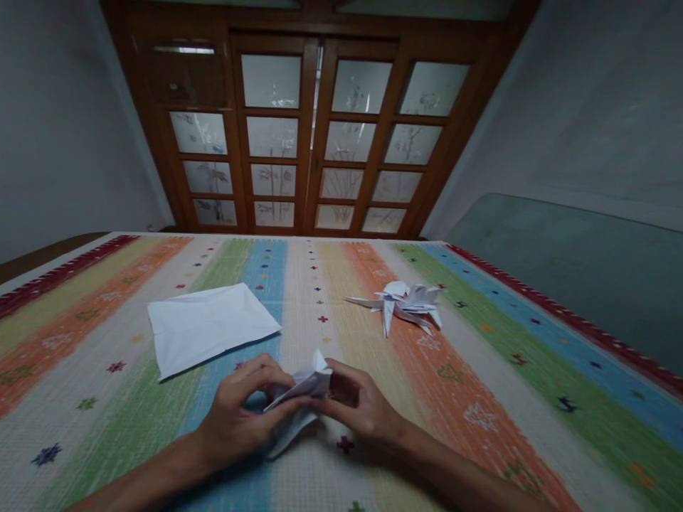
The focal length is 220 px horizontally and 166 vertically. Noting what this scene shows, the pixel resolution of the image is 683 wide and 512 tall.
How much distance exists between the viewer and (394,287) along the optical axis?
2.044ft

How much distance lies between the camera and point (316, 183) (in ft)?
6.892

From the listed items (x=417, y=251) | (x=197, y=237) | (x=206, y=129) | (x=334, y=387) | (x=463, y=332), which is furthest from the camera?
(x=206, y=129)

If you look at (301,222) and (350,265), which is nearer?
(350,265)

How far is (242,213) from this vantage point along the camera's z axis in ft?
7.142

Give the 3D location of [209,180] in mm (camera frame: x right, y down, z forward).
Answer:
(-1214, -930, 1864)

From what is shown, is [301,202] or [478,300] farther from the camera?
[301,202]

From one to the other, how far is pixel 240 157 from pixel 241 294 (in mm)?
1902

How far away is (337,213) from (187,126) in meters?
1.612

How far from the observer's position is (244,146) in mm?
1699

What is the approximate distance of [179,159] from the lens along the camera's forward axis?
5.579 ft

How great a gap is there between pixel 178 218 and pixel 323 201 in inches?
60.43

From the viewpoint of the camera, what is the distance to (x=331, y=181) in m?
2.110

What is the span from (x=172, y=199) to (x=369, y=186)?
1.929 m

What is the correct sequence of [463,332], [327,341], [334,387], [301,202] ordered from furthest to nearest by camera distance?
[301,202], [463,332], [327,341], [334,387]

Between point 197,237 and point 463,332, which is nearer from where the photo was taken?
point 463,332

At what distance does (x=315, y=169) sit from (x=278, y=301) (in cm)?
190.3

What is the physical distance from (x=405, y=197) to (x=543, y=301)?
6.229ft

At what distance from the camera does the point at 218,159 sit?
1766 mm

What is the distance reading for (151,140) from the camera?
62.19 inches

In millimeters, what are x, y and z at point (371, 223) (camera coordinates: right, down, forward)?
(307, -469, 2507)

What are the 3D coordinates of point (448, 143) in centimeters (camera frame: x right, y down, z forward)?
(83.2, -120.0, 197.6)

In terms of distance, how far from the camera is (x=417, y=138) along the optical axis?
195.6 cm
